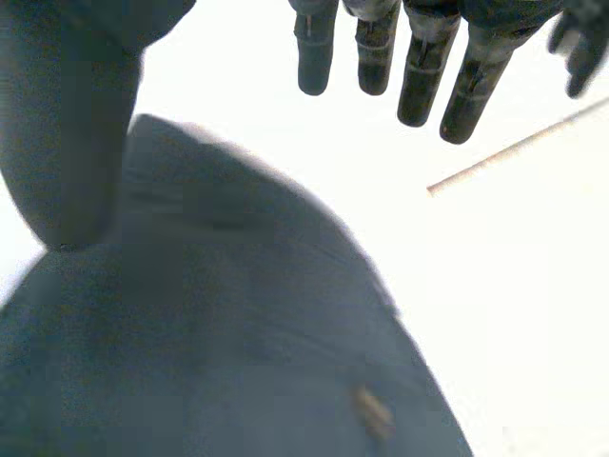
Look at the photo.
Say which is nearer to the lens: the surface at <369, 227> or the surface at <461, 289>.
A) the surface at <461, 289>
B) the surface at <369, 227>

B

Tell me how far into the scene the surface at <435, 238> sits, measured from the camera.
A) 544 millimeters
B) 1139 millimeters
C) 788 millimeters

C

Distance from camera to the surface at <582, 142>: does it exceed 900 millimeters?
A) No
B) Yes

A

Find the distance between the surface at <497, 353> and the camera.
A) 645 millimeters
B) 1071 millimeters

A

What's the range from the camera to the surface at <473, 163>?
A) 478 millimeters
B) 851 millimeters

B

